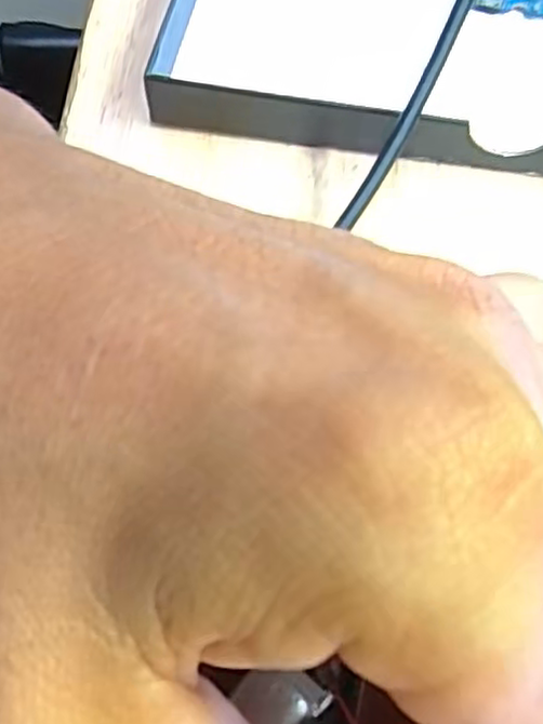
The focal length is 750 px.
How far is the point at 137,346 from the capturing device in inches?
2.71

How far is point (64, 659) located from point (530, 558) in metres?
0.044

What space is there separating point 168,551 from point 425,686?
2.5cm

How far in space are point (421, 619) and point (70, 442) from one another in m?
0.034

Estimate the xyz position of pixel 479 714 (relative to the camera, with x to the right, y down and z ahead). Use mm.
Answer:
(18, 31, 67)

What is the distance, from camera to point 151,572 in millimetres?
68

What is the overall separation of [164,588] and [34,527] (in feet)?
0.045

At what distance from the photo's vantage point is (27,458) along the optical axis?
70mm

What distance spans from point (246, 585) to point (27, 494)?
2.3 centimetres

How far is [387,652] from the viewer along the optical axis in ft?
0.210

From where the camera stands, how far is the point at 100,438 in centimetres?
6.8

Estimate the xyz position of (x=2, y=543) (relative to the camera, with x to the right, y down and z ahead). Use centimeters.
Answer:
(-2.6, 1.7, 7.1)

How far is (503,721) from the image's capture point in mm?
68

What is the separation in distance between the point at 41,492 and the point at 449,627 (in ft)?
0.124

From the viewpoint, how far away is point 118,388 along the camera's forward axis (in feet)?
0.226

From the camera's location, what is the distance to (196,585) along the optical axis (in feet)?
0.217

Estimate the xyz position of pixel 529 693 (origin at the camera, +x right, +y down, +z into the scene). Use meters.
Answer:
(0.022, 0.029, 0.067)

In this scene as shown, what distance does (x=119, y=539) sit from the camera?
0.227ft
